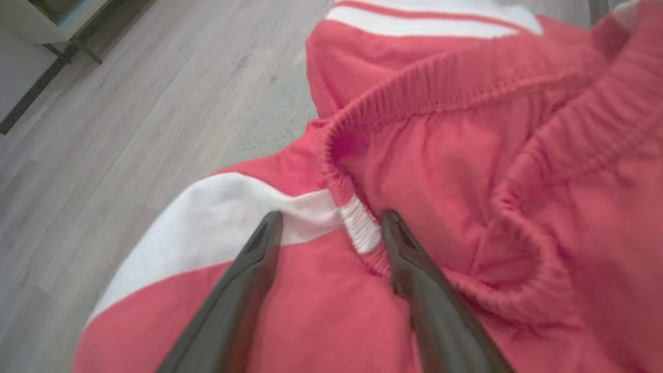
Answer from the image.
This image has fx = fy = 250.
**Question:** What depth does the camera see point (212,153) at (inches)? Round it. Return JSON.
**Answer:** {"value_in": 29}

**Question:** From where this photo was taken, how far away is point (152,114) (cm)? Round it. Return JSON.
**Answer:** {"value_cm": 89}

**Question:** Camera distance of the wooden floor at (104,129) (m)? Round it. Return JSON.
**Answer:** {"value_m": 0.93}

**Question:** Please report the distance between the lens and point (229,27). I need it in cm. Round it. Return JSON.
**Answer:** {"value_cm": 100}

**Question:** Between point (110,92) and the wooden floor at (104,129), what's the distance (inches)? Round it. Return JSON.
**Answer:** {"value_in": 8}

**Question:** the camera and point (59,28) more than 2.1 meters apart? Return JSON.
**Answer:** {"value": false}

